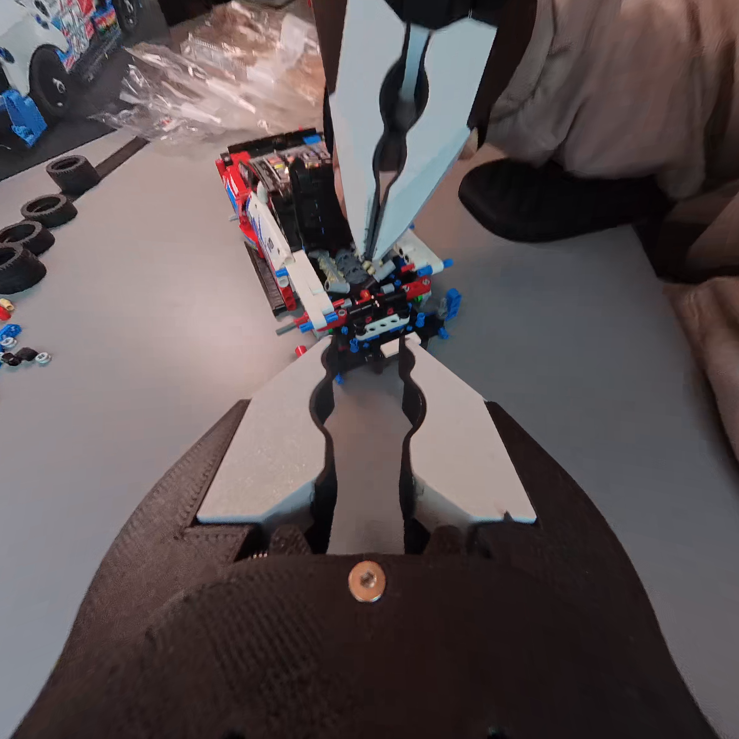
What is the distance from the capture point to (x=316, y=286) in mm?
197

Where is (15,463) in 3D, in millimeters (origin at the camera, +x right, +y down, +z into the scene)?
(-209, 56, 183)

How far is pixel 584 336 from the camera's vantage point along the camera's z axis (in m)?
0.221

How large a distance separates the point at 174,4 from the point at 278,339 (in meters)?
0.966

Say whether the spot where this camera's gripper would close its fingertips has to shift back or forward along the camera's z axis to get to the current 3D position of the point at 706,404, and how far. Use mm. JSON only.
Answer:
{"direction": "forward", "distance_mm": 36}

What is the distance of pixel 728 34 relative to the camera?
212 millimetres

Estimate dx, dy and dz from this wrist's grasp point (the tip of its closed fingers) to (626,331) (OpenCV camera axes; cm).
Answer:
(18.3, -1.3, 6.8)

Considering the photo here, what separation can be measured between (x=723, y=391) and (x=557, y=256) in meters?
0.149

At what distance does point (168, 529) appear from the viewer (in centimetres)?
6.1

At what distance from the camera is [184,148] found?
415 millimetres

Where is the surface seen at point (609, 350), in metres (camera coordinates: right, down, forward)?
(0.165, -0.013, 0.213)

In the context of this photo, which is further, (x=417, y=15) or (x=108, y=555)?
(x=417, y=15)

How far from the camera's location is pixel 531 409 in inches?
7.52

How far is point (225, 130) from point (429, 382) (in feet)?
1.721

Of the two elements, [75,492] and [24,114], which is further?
[24,114]

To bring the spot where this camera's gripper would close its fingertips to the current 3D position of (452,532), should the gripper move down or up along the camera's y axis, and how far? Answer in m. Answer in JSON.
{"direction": "down", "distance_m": 0.046}

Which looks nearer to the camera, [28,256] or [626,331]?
[626,331]

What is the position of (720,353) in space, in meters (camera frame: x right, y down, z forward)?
(0.213, -0.010, 0.189)

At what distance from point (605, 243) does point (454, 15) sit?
9.08 inches

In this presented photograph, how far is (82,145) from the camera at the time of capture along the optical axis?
43.0 cm

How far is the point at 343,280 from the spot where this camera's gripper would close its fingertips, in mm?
78

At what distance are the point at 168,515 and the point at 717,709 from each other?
209mm

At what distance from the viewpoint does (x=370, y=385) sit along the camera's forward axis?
204 millimetres

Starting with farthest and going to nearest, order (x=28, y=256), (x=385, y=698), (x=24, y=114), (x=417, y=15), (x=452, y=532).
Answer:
(x=24, y=114), (x=28, y=256), (x=417, y=15), (x=452, y=532), (x=385, y=698)

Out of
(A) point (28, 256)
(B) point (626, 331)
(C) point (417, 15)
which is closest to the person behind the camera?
(C) point (417, 15)

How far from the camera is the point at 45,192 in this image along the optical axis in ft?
1.186

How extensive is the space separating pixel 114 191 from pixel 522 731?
1.681 feet
